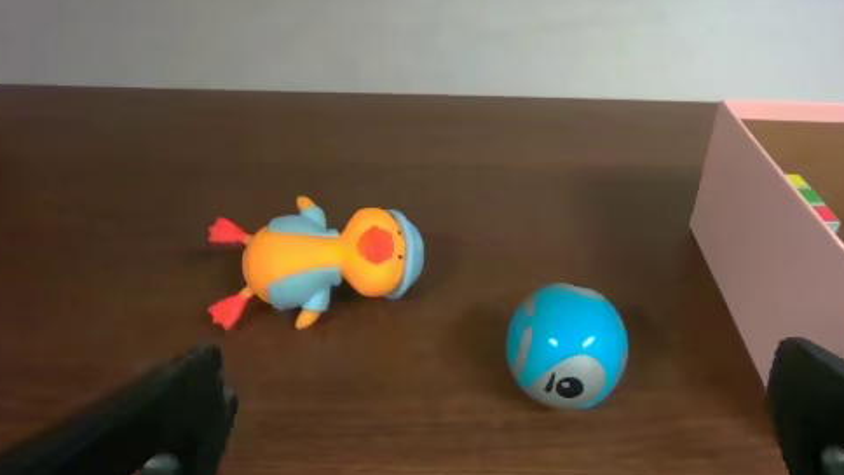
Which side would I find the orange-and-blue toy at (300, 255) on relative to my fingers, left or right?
left
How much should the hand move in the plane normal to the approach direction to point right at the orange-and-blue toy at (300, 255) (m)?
left by 0.113 m; down by 0.107 m
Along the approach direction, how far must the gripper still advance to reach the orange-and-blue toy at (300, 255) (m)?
0.188 m
